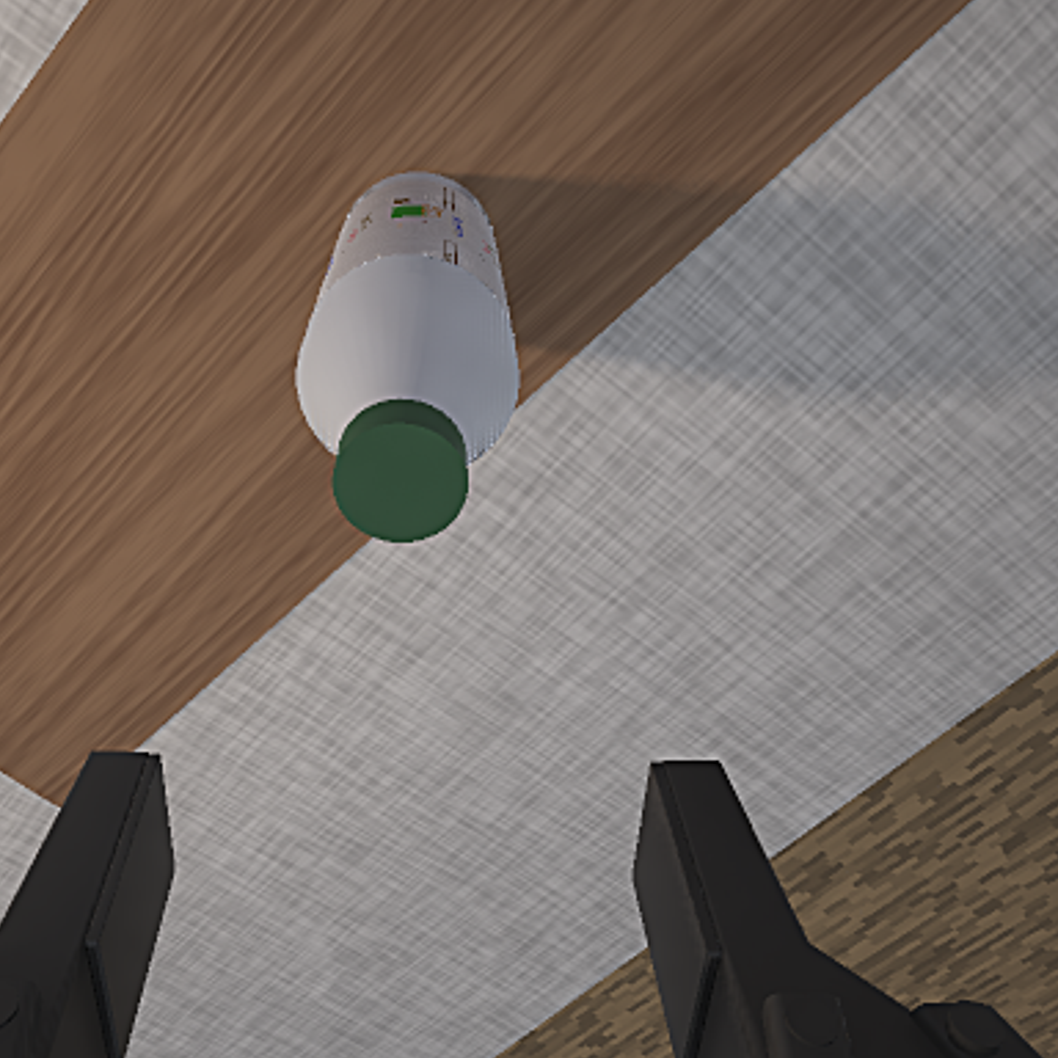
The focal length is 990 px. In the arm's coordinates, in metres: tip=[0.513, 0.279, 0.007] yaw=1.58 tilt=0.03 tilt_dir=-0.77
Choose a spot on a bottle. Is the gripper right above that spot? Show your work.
Bottle: at (409, 356)
Going straight down, the gripper lands at: (418, 467)
Offset right in the image ≈ -0.004 m
Offset up in the image ≈ 0.013 m
Image right, in the arm's axes = (cos(yaw), sin(yaw)) = (cos(1.58), sin(1.58)) = (-0.009, 1.000)
Image up, in the arm's axes = (-sin(yaw), cos(yaw)) = (-1.000, -0.009)
Move = offset right * image right + offset up * image up = -0.004 * (-0.009, 1.000) + 0.013 * (-1.000, -0.009) = (-0.013, -0.004) m
New position = tip + move = (0.513, 0.279) + (-0.013, -0.004) = (0.500, 0.275) m
Distance to move = sqrt((-0.013)^2 + (-0.004)^2) = 0.014 m
Lined up (within 0.02 m)? 0.014 < 0.02, so yes
